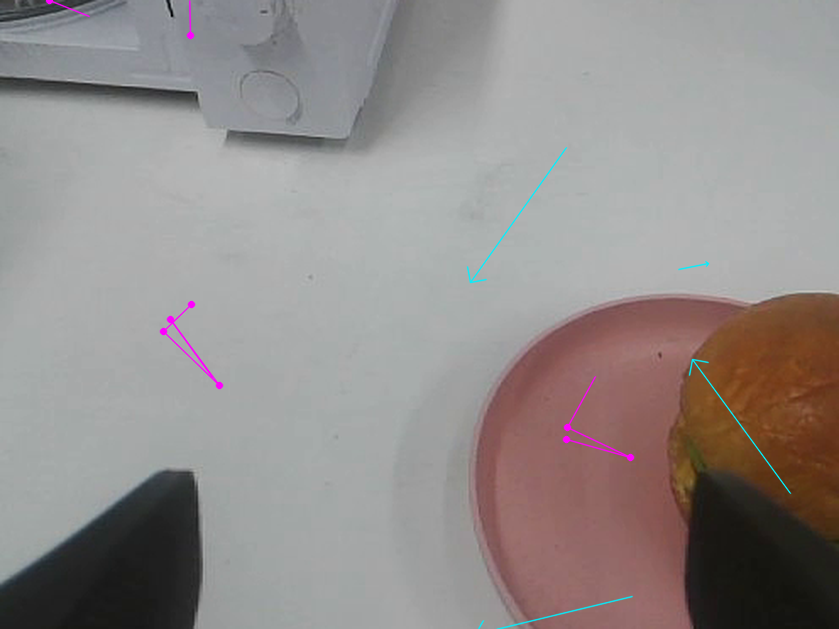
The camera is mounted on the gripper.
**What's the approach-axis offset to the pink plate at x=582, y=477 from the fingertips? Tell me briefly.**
I'd say 9.1in.

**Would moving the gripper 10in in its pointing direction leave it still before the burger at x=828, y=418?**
no

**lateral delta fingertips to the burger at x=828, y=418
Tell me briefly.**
Looks like 5.4in right.

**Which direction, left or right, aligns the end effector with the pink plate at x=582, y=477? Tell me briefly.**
The answer is right.

